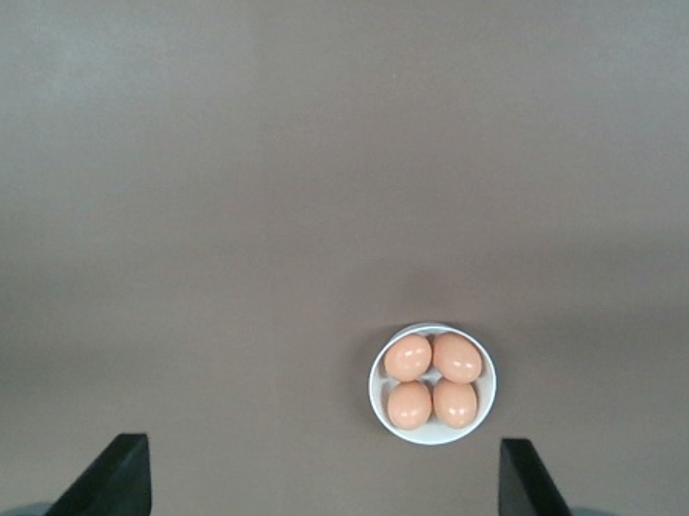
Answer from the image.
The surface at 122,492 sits 5.4 in from the camera.
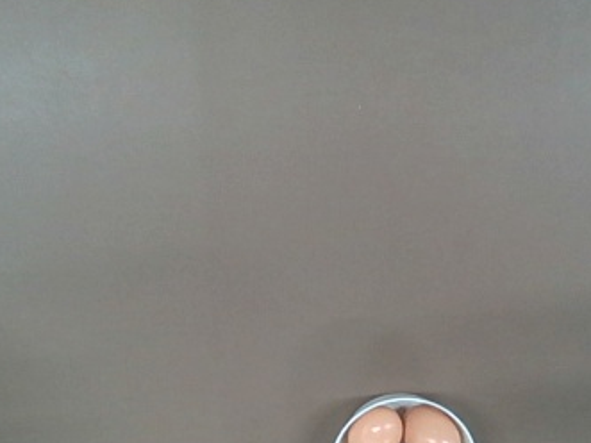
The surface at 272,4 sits 21.6 in from the camera.
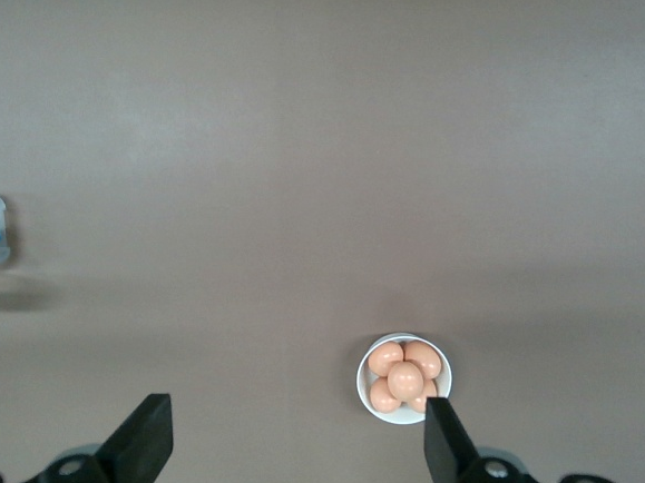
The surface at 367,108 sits 20.8 in from the camera.
